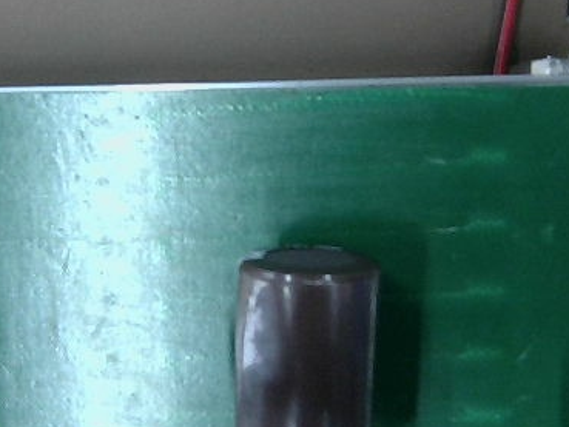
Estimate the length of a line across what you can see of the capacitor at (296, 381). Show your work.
Physical size ≈ 2.9 cm
Edges: (237, 379), (371, 385)
Apparent size = √((371 - 237)² + (385 - 379)²) = 134 px
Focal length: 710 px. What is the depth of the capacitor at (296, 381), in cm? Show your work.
Depth = focal length · physical size / apparent size = 710 · 2.9 / 134 = 15.4 cm
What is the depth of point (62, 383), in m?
0.190
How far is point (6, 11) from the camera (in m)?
0.247
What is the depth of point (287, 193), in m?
0.169
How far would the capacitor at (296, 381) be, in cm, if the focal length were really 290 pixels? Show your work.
Depth = focal length · physical size / apparent size = 290 · 2.9 / 134 = 6.3 cm
